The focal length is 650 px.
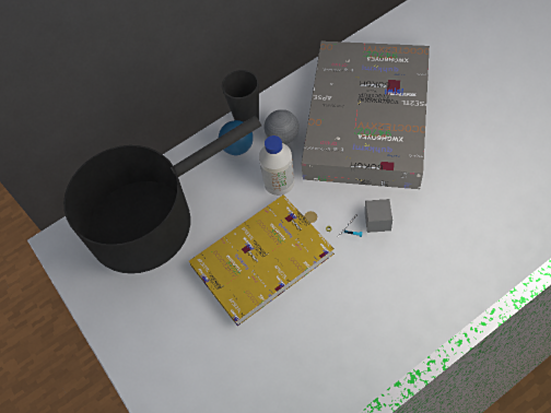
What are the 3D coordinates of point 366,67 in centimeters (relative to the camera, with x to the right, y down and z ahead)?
(17.6, -27.0, 126.8)

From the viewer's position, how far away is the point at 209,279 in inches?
43.62

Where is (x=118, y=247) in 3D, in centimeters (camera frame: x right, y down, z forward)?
(-25.5, 6.7, 105.4)

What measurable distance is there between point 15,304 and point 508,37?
4.688 feet

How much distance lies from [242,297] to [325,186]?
0.27 m

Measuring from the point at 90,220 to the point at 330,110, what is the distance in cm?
49.3

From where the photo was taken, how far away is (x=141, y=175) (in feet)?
4.01

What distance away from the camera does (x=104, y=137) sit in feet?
5.46

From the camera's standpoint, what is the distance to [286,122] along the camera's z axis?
1209 mm

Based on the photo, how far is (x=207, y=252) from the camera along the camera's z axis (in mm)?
1133

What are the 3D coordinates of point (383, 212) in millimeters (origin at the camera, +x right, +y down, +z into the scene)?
(183, 10, 1120)

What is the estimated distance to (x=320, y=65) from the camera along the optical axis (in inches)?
50.42

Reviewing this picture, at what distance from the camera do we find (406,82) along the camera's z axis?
4.069 feet

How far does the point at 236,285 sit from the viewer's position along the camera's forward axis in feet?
3.60

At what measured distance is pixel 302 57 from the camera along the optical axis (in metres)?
1.95

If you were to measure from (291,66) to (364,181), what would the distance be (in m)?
0.85
